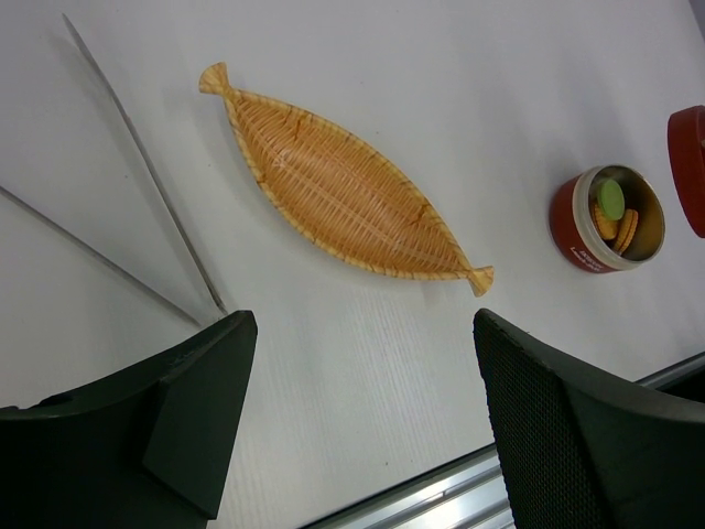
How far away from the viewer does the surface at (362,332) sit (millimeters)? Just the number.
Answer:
384
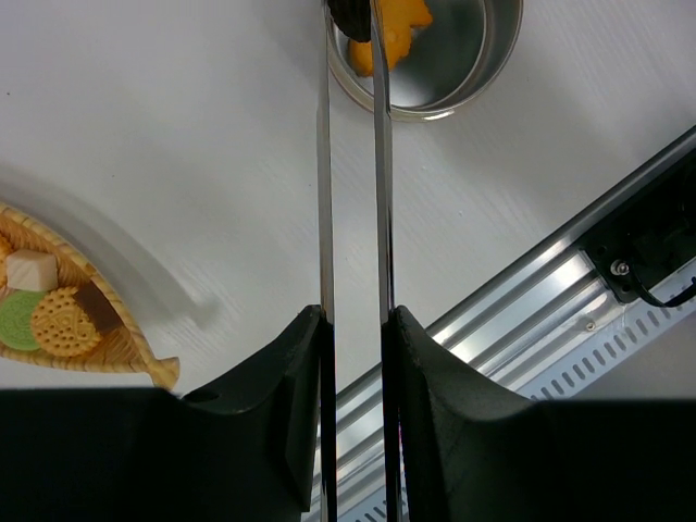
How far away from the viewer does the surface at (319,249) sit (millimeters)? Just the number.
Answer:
322
